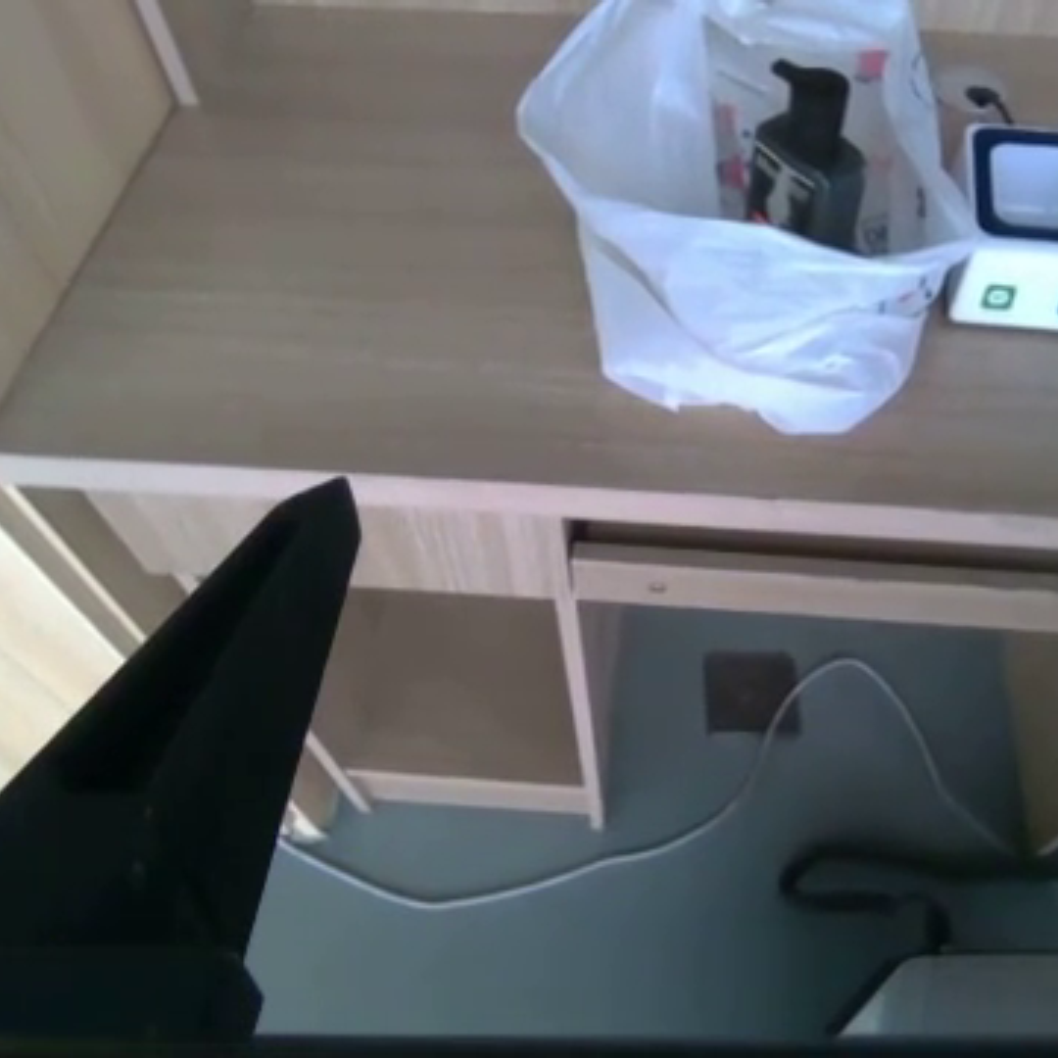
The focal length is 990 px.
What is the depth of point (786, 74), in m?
0.50
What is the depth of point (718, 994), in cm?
101.0
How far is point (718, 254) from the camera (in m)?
0.47
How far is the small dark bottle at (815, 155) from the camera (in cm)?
52.2
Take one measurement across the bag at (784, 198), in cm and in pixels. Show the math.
True span ≈ 20.7 cm
Edges: (584, 257), (939, 153)
Span in the image = √((939 − 584)² + (257 − 153)²) = 370 px
